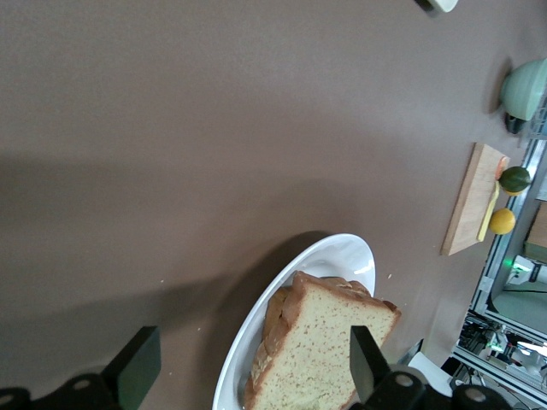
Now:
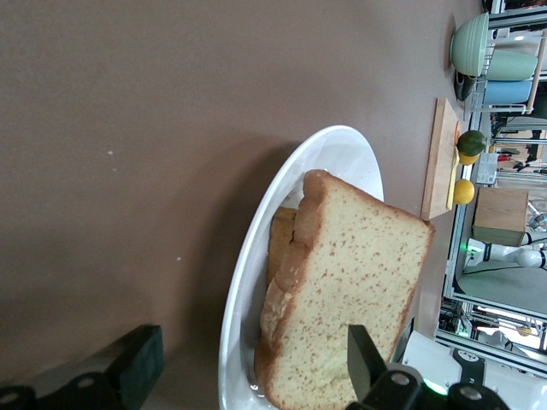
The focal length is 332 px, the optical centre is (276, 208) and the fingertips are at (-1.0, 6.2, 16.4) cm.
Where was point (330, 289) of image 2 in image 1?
[301, 356]
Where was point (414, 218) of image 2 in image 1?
[381, 306]
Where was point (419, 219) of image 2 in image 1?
[385, 306]
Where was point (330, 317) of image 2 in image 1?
[300, 373]
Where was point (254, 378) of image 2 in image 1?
[242, 403]
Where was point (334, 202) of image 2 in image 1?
[311, 298]
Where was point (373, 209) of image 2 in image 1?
[344, 302]
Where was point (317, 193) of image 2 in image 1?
[299, 292]
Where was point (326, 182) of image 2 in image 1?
[306, 286]
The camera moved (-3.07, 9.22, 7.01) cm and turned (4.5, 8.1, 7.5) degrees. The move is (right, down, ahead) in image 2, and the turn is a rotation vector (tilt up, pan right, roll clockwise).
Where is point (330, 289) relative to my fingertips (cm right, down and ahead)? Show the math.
Match in image 1: (301, 356)
Lens distortion: small
With the camera's turn undone = (301, 356) rotated by (-4.5, -8.1, -7.5) degrees = (276, 386)
Parallax in y = 386 - 289 = 97 px
Pixels from centre = 386 - 208 = 178 px
Depth = (focal length × move down - pixels from centre × move ahead) / parallax = (332 × 9.22 - 178 × 7.01) / 97 = (3061.04 - 1247.78) / 97 = 1813.26 / 97 = 18.7 cm
Right of the camera = (x - centre x) × depth / focal length = (330 - 276) × 18.7 / 332 = 3.0 cm
Down from the camera = (y - centre y) × depth / focal length = (289 - 208) × 18.7 / 332 = 4.6 cm
Offset = (right, down, depth) - fingertips = (3.0, 4.6, 18.7) - (-1.0, 6.2, 16.4) = (4.0, -1.6, 2.3) cm
Is that point where the fingertips would close? no
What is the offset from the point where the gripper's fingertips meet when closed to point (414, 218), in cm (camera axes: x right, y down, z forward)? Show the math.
Match in image 1: (381, 306)
Lens distortion: small
With the camera's turn undone = (381, 306) rotated by (-4.5, -8.1, -7.5) degrees = (347, 319)
Parallax in y = 319 - 218 = 101 px
Pixels from centre = 319 - 208 = 111 px
Depth = (focal length × move down - pixels from centre × move ahead) / parallax = (332 × 9.22 - 111 × 7.01) / 101 = (3061.04 - 778.11) / 101 = 2282.93 / 101 = 22.6 cm
Right of the camera = (x - centre x) × depth / focal length = (414 - 276) × 22.6 / 332 = 9.4 cm
Down from the camera = (y - centre y) × depth / focal length = (218 - 208) × 22.6 / 332 = 0.7 cm
Offset = (right, down, depth) - fingertips = (9.4, 0.7, 22.6) - (-1.0, 6.2, 16.4) = (10.4, -5.5, 6.2) cm
Is that point where the fingertips would close? no
